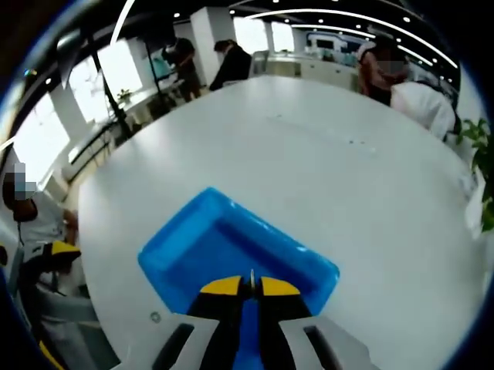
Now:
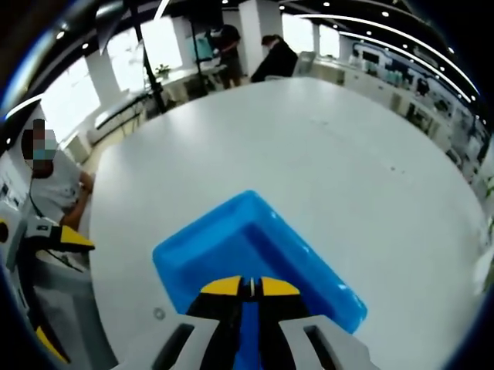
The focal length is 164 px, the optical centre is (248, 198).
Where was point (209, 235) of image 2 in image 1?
[183, 234]
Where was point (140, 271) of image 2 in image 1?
[133, 283]
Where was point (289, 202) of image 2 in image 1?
[252, 192]
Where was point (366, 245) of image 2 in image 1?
[334, 216]
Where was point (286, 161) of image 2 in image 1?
[245, 158]
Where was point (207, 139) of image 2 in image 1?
[172, 153]
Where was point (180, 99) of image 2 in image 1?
[144, 121]
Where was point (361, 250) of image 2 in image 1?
[330, 222]
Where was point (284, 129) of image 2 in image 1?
[241, 130]
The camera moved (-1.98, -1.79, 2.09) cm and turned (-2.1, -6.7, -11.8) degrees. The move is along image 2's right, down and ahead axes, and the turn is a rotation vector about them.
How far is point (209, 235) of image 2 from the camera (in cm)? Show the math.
Same point in image 1: (183, 234)
Lens distortion: small
With the camera's turn undone = (183, 234) rotated by (2.1, 6.7, 11.8) degrees = (199, 215)
Shift in y = 215 − 235 = -20 px
Pixels from centre = 215 − 198 = 17 px
Depth = (focal length × move down − pixels from centre × move ahead) / shift = (164 × (-1.79) − 17 × 2.09) / (-20) = (-293.56 − 35.53) / (-20) = -329.09 / (-20) = 16.5 cm
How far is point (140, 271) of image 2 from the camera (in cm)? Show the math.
Same point in image 1: (133, 283)
Lens distortion: too large to triangulate
Estimated depth ≈ 17.0 cm
